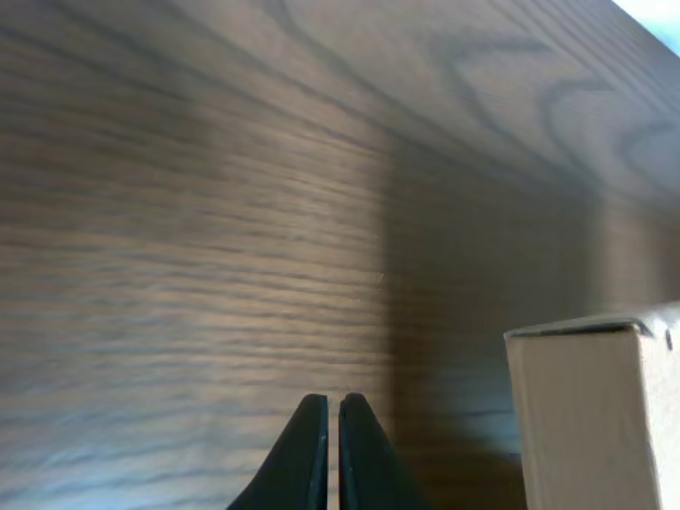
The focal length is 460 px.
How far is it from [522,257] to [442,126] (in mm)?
98

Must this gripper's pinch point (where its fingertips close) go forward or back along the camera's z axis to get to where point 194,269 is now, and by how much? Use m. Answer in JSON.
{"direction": "forward", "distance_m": 0.065}

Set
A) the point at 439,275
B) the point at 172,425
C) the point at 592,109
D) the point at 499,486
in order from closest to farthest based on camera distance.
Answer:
the point at 172,425 → the point at 439,275 → the point at 499,486 → the point at 592,109

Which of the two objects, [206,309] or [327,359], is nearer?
[206,309]

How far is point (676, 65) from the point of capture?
1.392ft

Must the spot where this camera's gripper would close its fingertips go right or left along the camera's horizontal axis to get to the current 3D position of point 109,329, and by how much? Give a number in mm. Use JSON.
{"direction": "left", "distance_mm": 70}

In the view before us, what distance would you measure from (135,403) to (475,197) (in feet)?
0.631

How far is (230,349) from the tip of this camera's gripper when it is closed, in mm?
82

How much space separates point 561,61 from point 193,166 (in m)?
0.264

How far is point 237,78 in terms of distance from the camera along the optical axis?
0.170 m

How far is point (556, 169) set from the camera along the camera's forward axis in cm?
30.1

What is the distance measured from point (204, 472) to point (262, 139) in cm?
12.4

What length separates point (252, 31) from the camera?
0.568 feet

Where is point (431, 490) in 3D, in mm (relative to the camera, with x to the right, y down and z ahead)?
(46, 120, 234)

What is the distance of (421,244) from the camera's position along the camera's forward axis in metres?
0.228

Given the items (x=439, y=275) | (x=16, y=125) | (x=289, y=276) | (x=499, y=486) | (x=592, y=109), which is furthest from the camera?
(x=592, y=109)

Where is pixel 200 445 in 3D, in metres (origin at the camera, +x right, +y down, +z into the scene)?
(-0.050, 0.068, 0.162)

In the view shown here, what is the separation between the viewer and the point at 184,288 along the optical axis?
6.25 inches

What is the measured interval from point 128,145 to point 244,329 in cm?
7.6

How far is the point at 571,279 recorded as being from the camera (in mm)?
314

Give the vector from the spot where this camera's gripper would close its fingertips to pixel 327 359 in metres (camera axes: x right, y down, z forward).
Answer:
(-0.002, 0.010, 0.100)

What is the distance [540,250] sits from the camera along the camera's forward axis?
0.956 ft

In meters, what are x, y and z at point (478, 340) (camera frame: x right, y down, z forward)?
(0.076, 0.047, 0.255)

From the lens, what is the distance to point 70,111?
13.7 centimetres

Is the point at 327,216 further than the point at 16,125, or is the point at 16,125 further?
the point at 327,216

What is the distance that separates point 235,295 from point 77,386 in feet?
0.191

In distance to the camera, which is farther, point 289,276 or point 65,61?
point 289,276
